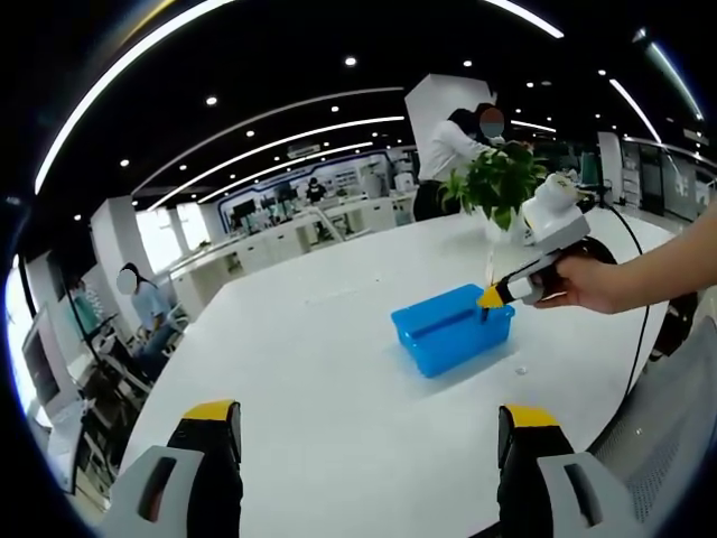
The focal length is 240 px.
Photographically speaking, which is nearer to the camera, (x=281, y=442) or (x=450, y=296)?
(x=281, y=442)

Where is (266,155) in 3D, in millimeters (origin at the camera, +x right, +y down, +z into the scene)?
(-2324, -2978, 4225)

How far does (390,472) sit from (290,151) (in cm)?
550.3

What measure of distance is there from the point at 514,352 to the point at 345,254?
2.434 feet

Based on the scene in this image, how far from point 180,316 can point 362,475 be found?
219.0cm

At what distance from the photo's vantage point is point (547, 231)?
186 mm

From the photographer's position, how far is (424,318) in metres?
0.395

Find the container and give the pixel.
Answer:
(448, 335)

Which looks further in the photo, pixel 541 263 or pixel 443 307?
pixel 443 307

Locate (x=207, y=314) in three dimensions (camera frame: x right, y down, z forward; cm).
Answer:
(-61.0, 9.0, 72.7)

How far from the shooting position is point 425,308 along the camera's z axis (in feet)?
1.284

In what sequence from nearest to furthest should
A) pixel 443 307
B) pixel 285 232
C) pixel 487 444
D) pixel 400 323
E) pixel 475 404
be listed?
pixel 487 444 → pixel 475 404 → pixel 400 323 → pixel 443 307 → pixel 285 232

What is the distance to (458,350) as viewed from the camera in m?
0.298

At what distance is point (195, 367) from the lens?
1.449 feet

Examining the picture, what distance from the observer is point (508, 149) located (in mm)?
515

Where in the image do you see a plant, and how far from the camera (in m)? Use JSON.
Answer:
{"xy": [499, 186], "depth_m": 0.524}

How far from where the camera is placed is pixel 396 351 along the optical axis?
1.234 feet

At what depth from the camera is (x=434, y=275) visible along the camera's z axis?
59.5 centimetres

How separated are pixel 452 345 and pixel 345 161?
526.8 centimetres
